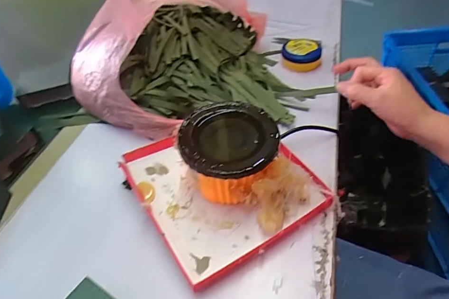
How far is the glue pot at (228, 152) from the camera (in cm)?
39.0
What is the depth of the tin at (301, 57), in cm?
59.8
